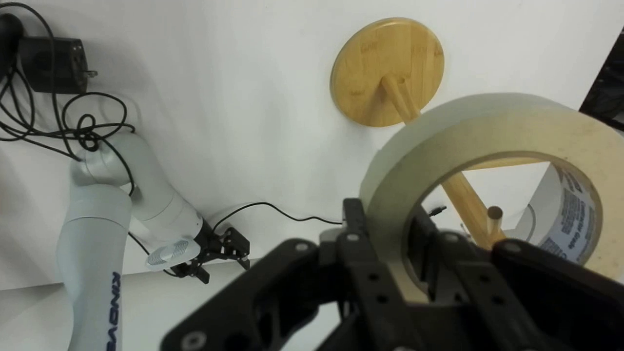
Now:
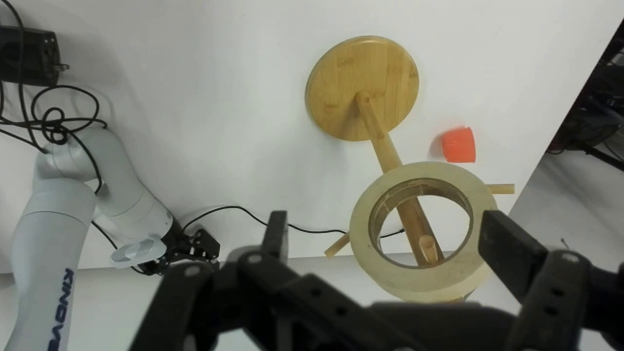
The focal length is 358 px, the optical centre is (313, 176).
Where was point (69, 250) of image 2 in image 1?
[113, 254]
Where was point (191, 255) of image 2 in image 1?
[222, 254]
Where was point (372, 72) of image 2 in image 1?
[396, 55]
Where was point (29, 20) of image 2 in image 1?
[58, 30]
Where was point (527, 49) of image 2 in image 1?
[551, 20]
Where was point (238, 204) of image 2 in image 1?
[265, 200]
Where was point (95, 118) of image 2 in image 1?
[124, 123]
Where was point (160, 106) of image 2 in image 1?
[186, 106]
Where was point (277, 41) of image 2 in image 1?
[300, 31]
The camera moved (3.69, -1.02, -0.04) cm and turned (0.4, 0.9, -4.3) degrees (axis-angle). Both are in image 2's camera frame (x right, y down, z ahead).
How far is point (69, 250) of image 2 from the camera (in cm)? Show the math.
Same point in image 1: (113, 254)
Lens distortion: small
With the camera's turn undone = (113, 254) rotated by (-0.4, -0.9, 4.3) degrees = (100, 242)
Parallax in x = 100 - 69 = 31 px
Pixels from centre = 100 - 313 = -213 px
Depth = (focal length * move right - pixels from centre * move ahead) / parallax = (358 * 3.69 - (-213) * (-0.04)) / 31 = (1321.02 - 8.52) / 31 = 1312.5 / 31 = 42.3 cm
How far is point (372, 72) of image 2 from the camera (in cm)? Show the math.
Same point in image 1: (396, 55)
Lens distortion: small
With the camera's turn undone = (396, 55) rotated by (-0.4, -0.9, 4.3) degrees = (399, 65)
Parallax in x = 399 - 372 = 27 px
Pixels from centre = 399 - 313 = 86 px
Depth = (focal length * move right - pixels from centre * move ahead) / parallax = (358 * 3.69 - 86 * (-0.04)) / 27 = (1321.02 - (-3.44)) / 27 = 1324.46 / 27 = 49.1 cm
